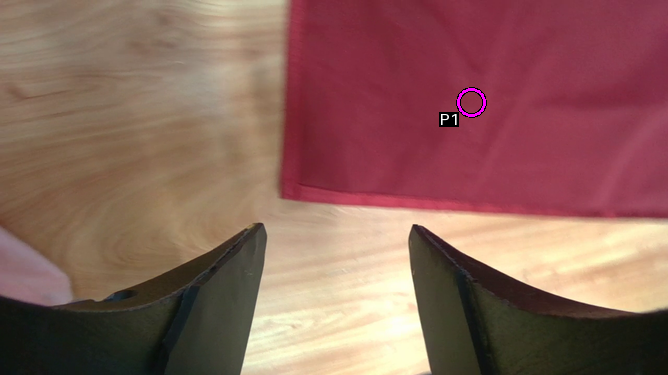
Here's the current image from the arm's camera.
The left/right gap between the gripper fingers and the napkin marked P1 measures 8 cm to the right.
